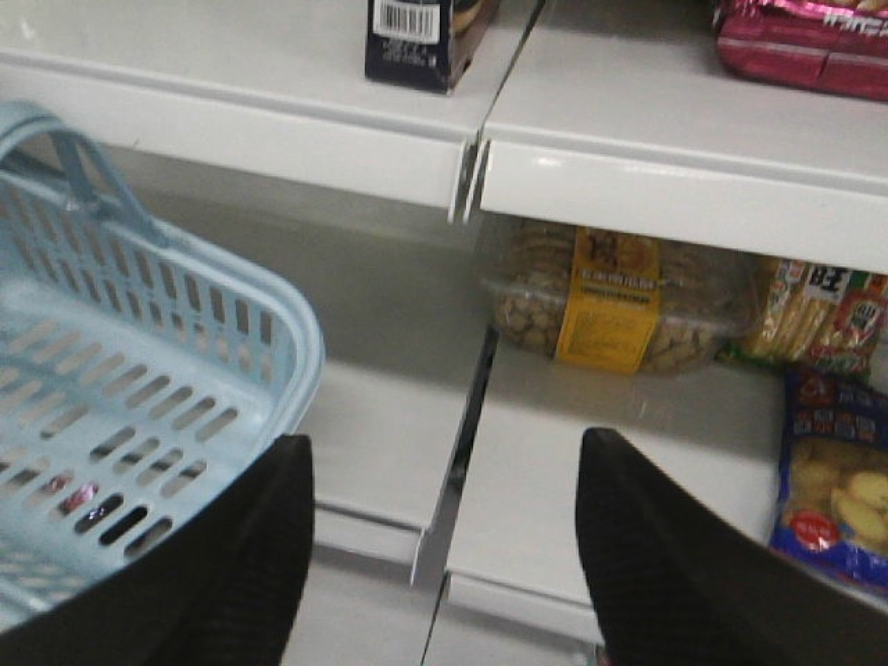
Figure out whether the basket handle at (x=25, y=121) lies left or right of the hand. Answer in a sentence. The basket handle at (x=25, y=121) is positioned to the gripper's left.
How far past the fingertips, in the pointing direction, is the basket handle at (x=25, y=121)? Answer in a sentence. The approach-axis offset between the TCP and the basket handle at (x=25, y=121) is 19.8 cm.
